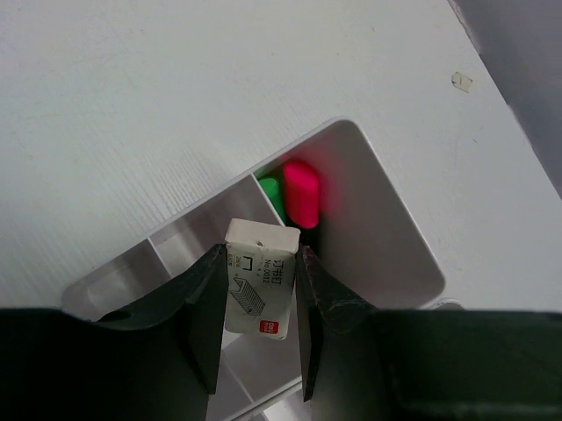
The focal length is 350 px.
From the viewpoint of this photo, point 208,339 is 110 millimeters away.
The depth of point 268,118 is 289 millimeters.
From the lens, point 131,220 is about 238 millimeters away.
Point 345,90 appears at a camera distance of 323 millimeters.
